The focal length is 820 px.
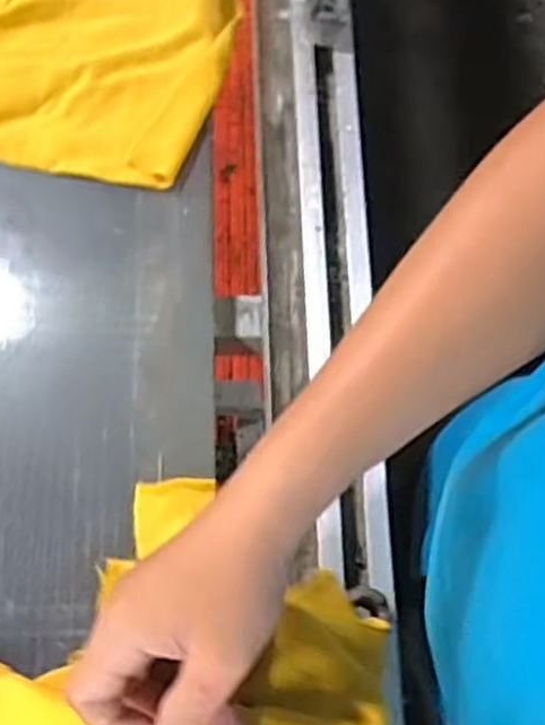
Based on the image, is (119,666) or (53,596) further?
(53,596)

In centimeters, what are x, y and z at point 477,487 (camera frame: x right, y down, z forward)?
(10.4, 6.5, 41.8)

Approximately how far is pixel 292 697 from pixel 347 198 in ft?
1.32

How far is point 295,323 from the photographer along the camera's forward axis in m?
0.65

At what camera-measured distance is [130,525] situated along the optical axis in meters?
0.57

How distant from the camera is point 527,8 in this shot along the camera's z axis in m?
1.87

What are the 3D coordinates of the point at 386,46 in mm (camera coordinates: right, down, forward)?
(236, -651, 1804)

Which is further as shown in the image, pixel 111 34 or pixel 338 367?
pixel 111 34

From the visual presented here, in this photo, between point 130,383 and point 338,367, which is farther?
point 130,383

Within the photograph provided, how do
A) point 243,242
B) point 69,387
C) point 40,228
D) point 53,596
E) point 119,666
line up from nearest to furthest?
point 119,666 < point 53,596 < point 69,387 < point 40,228 < point 243,242

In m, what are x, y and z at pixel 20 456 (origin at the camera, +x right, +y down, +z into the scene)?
(-0.183, 0.070, 0.591)

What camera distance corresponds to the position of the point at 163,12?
761 millimetres

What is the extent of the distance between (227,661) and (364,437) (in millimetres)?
119

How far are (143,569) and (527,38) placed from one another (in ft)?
5.94

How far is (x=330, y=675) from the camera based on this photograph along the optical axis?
1.382 feet

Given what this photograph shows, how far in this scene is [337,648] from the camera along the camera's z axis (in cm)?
44.3

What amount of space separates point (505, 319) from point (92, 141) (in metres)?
0.44

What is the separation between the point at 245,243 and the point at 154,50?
294mm

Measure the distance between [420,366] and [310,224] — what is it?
1.010ft

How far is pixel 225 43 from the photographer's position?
0.75 meters

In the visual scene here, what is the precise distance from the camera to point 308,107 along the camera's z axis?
0.70 meters

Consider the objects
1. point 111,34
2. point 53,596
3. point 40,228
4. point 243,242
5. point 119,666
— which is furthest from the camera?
point 243,242

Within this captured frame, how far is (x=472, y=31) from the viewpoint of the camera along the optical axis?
184.9 cm
